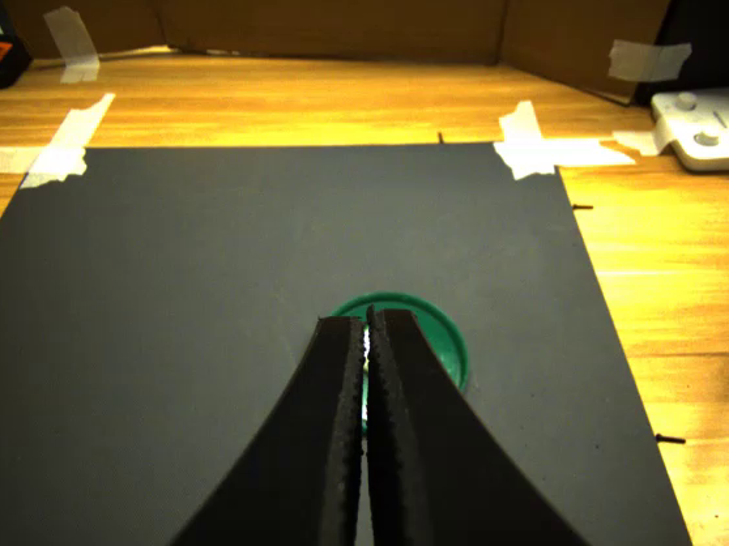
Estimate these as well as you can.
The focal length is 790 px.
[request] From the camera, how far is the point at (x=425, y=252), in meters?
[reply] 0.402 meters.
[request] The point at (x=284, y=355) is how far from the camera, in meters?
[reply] 0.363 meters.
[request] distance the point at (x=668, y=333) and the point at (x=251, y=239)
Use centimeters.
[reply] 20.8 centimeters.
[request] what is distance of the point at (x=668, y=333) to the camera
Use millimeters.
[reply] 367 millimeters.
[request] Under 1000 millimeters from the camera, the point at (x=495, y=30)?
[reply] Yes.
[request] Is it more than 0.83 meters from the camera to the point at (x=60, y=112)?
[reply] No.
